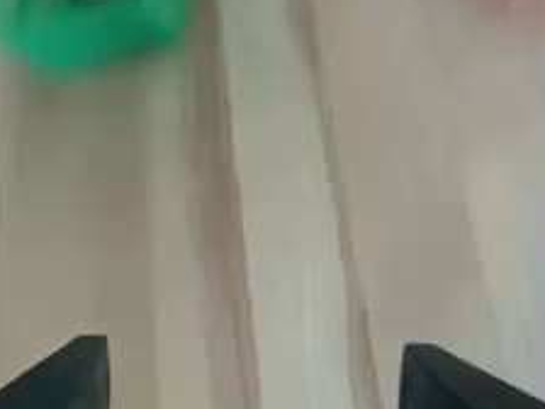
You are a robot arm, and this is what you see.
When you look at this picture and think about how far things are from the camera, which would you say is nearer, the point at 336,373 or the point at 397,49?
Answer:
The point at 336,373 sits closer.
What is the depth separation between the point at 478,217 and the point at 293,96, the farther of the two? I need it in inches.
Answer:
The point at 293,96 is 2.2 in farther back.
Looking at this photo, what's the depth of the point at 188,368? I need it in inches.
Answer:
Roughly 13.1 in.
